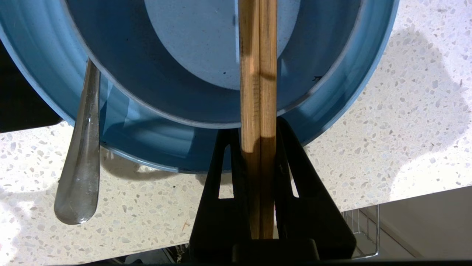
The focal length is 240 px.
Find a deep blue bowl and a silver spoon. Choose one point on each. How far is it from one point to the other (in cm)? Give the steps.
Deep blue bowl: at (177, 85), depth ~ 13.6 cm
Silver spoon: at (79, 177), depth ~ 12.0 cm
Difference in the image plane ~ 6.7 cm
Depth difference = 13.6 - 12.0 = 1.6 cm
Straight-line distance = sqrt(difference in the image plane**2 + depth difference**2) = sqrt(6.7**2 + 1.6**2) = 6.9 cm
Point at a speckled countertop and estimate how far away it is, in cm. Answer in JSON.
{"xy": [387, 129], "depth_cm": 17.3}
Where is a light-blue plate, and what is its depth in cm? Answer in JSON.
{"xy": [154, 147], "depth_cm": 14.2}
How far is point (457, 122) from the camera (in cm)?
17.6
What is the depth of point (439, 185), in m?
0.182
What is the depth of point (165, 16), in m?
0.142
